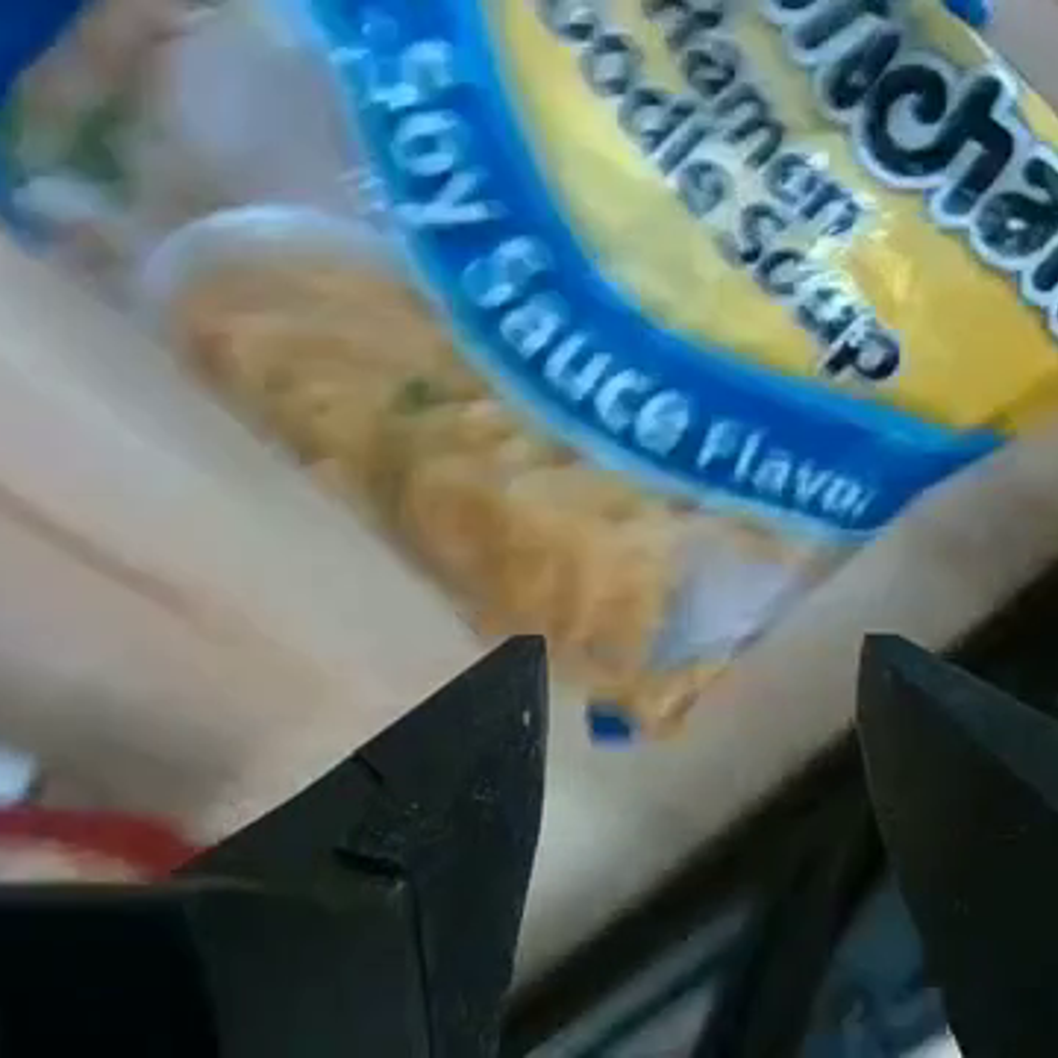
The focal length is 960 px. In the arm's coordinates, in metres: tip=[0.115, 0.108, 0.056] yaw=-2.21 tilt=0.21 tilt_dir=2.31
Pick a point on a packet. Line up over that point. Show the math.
Packet: pixel (636, 274)
Going straight down, the gripper lands at: (723, 580)
Gap right in the picture: about -0.012 m
Gap up in the picture: about 0.041 m
Picture right, in the arm's axes = (cos(yaw), sin(yaw)) = (cos(-2.21), sin(-2.21)) = (-0.597, -0.803)
Picture up, in the arm's axes = (-sin(yaw), cos(yaw)) = (0.803, -0.597)
Move = gap right * picture right + gap up * picture up = -0.012 * (-0.597, -0.803) + 0.041 * (0.803, -0.597) = (0.040, -0.015) m
Target = tip + move = (0.115, 0.108) + (0.040, -0.015) = (0.155, 0.093) m
Distance to move = sqrt(0.040^2 + (-0.015)^2) = 0.043 m
Lined up before moving (within 0.02 m)? 0.043 >= 0.02, so no
